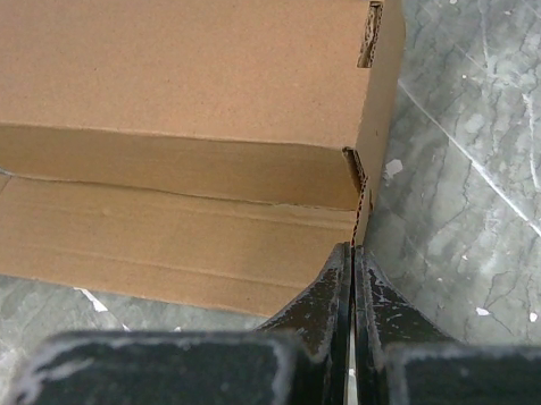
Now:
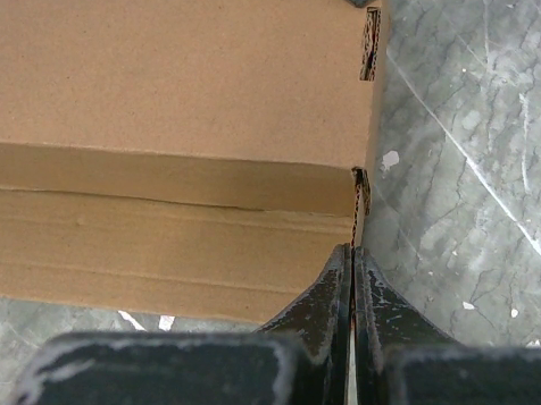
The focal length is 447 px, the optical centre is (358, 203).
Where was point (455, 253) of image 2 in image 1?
[465, 257]
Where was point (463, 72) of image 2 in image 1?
[463, 78]
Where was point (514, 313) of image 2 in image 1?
[533, 317]
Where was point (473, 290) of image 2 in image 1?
[486, 295]
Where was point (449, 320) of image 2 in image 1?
[462, 327]
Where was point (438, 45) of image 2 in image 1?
[436, 56]
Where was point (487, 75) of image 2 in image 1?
[487, 79]
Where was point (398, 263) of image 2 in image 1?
[405, 271]
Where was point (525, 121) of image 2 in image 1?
[530, 121]
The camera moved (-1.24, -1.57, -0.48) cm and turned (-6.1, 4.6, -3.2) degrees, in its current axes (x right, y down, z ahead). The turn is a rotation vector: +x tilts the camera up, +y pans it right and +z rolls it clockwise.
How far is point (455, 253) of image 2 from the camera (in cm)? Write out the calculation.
Same point in image 1: (465, 257)
Lens distortion: small
Without the rotation = (465, 257) rotated by (6.1, -4.6, 3.2) degrees = (425, 213)
Parallax in y = 213 - 253 = -40 px
Pixels from centre = 213 - 203 = 10 px
Depth = (focal length × move down - pixels from centre × move ahead) / parallax = (447 × (-1.57) - 10 × (-0.48)) / (-40) = (-701.79 - (-4.8)) / (-40) = -696.99 / (-40) = 17.4 cm
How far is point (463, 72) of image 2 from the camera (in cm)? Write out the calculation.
Same point in image 1: (463, 78)
Lens distortion: small
Without the rotation = (463, 78) rotated by (6.1, -4.6, 3.2) degrees = (437, 33)
Parallax in y = 33 - 72 = -39 px
Pixels from centre = 33 - 203 = -170 px
Depth = (focal length × move down - pixels from centre × move ahead) / parallax = (447 × (-1.57) - (-170) × (-0.48)) / (-39) = (-701.79 - 81.6) / (-39) = -783.39 / (-39) = 20.1 cm
